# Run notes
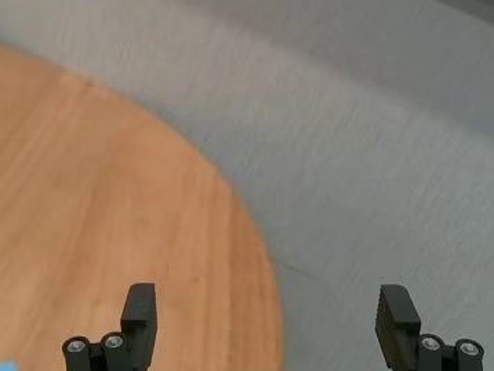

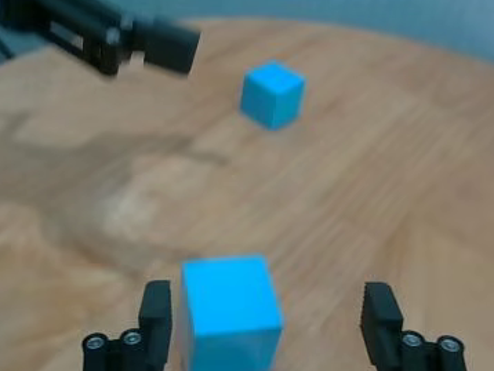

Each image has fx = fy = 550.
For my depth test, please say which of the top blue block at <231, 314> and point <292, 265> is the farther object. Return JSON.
{"answer": "point <292, 265>"}
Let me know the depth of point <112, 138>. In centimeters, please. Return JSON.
{"answer_cm": 33.7}
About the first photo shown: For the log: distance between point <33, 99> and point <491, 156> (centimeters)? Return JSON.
{"answer_cm": 44.0}
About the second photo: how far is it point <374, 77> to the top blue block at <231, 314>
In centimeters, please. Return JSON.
{"answer_cm": 31.3}
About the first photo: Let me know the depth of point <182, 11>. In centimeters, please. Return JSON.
{"answer_cm": 53.1}
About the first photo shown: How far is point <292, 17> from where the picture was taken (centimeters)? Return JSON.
{"answer_cm": 50.8}
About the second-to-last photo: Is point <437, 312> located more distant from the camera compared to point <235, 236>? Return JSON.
{"answer": true}
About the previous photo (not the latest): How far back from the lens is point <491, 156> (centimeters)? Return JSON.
{"answer_cm": 52.3}
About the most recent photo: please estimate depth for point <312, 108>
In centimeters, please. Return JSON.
{"answer_cm": 39.6}
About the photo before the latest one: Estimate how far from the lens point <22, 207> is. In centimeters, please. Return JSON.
{"answer_cm": 38.0}
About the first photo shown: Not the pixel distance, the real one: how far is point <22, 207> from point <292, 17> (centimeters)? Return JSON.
{"answer_cm": 29.6}
